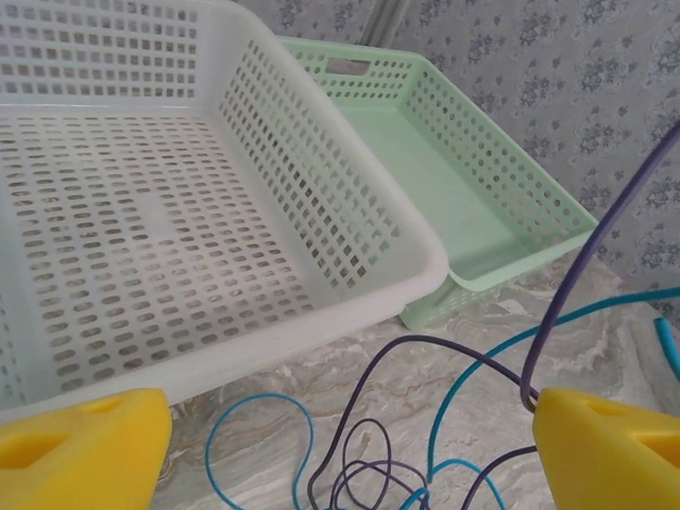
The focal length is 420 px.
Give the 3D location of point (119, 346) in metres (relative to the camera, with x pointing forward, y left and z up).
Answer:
(0.251, 0.137, -0.055)

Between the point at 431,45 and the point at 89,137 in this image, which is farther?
the point at 431,45

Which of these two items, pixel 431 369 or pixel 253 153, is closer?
pixel 431 369

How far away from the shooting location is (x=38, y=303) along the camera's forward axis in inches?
9.83

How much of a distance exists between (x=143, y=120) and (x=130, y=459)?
0.381m

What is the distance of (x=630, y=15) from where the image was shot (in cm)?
52.5

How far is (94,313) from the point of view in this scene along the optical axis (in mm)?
258

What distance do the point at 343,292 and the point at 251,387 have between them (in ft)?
0.319

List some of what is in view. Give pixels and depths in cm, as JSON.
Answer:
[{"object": "pale green basket", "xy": [478, 181], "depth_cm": 53.5}]

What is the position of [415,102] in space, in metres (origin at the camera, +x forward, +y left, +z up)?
(0.588, -0.100, 0.216)

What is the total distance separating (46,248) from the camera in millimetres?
273

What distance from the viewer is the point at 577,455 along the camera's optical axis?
0.078m

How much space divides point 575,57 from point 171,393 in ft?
2.178

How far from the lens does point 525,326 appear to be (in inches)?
16.43

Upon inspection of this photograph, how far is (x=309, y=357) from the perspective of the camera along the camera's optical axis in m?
0.304

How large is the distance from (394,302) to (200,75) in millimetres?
325

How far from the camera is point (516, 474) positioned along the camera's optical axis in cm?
30.6

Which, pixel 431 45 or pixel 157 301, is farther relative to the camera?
pixel 431 45
